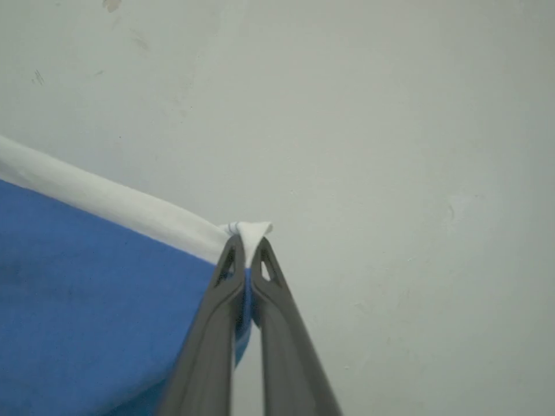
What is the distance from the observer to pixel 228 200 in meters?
0.284

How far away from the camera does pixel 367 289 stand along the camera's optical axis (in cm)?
28.7

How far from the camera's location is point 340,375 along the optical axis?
272 millimetres

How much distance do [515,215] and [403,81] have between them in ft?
0.541

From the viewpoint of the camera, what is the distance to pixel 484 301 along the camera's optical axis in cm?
28.1

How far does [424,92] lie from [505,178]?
112 mm

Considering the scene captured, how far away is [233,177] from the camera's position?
0.955 ft

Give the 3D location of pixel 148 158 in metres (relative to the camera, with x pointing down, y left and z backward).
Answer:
(-0.053, 0.135, -0.288)

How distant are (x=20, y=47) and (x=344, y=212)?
0.388 metres

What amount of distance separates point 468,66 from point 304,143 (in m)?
0.172

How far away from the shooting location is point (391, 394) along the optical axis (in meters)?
0.272

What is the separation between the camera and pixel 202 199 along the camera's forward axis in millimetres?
286

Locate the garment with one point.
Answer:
(15,249)

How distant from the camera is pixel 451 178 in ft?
0.936

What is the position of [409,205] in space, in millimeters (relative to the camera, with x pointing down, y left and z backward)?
(-2, -128, -289)
